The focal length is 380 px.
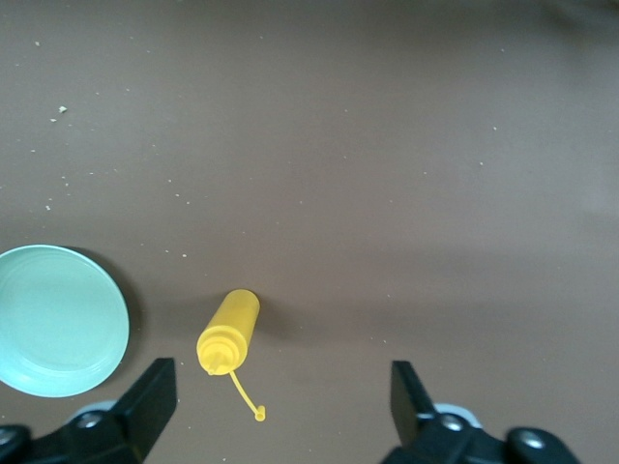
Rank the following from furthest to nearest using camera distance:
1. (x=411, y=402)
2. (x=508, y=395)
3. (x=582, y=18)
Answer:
(x=508, y=395) → (x=582, y=18) → (x=411, y=402)

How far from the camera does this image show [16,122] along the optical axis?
1.478 feet

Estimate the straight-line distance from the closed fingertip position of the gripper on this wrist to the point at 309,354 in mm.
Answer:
349

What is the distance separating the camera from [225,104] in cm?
45.2

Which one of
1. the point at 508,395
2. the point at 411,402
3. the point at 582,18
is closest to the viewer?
the point at 411,402

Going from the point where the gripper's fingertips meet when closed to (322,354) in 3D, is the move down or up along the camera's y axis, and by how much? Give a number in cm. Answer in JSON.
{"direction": "down", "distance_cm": 10.1}

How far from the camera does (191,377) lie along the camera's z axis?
0.502 m

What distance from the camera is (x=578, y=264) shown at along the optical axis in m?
0.490

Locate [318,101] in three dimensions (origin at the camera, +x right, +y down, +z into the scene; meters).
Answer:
(0.008, -0.160, 0.454)

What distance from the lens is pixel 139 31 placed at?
439 millimetres

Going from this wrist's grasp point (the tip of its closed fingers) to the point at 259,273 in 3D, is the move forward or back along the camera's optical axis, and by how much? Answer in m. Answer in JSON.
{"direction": "forward", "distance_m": 0.318}

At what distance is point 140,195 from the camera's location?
46.6 centimetres

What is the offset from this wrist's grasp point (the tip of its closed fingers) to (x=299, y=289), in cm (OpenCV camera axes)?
(-0.5, 1.3, 32.2)

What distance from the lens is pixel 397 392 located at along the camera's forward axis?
13.5 centimetres

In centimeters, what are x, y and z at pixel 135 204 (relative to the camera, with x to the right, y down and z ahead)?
(-22.0, -3.7, 46.7)

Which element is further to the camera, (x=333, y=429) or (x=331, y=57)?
(x=333, y=429)

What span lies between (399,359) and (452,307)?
0.320ft

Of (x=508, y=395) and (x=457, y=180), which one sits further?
(x=508, y=395)

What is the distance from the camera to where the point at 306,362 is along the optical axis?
49.9cm

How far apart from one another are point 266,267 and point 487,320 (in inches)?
11.93

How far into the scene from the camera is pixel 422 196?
0.473 metres

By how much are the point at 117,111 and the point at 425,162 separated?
38.2 cm

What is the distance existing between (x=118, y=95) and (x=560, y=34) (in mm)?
539

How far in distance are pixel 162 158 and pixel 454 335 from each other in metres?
0.441

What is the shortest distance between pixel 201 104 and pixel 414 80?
260mm

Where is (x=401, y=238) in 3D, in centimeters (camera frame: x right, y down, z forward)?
(11.5, 0.6, 47.9)

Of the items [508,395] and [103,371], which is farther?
[508,395]
